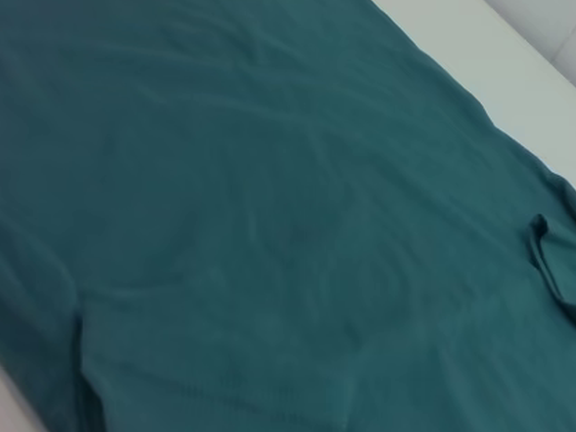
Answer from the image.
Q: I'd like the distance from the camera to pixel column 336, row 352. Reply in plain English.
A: The depth is 0.347 m.
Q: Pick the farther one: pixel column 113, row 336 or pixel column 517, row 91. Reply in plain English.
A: The more distant is pixel column 517, row 91.
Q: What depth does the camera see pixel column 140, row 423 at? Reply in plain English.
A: The depth is 0.266 m.
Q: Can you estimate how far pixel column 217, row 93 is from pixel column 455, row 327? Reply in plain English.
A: Roughly 0.188 m.
